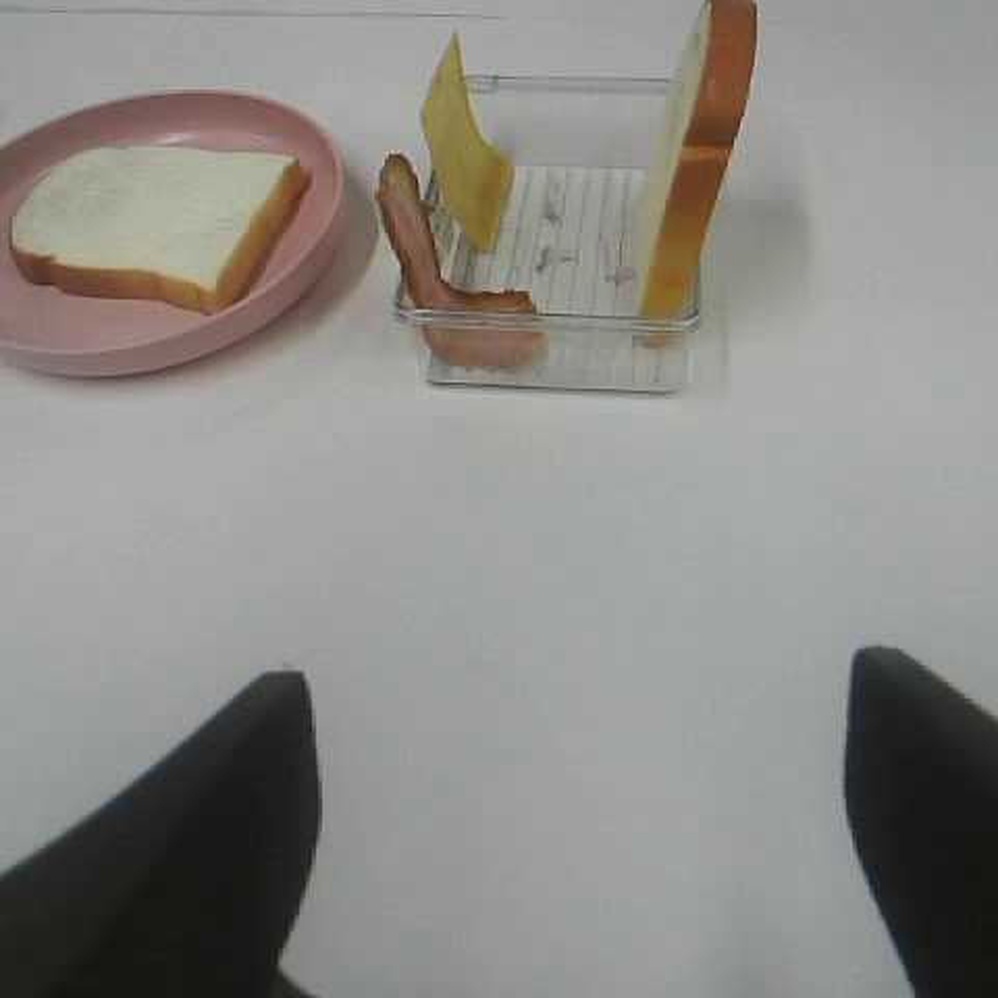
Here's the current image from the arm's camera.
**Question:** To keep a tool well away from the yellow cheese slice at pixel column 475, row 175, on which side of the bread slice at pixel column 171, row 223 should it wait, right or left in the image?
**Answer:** left

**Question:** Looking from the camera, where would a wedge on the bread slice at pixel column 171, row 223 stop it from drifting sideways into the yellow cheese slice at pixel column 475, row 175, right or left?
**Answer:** right

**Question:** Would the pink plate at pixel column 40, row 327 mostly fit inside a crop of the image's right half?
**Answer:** no

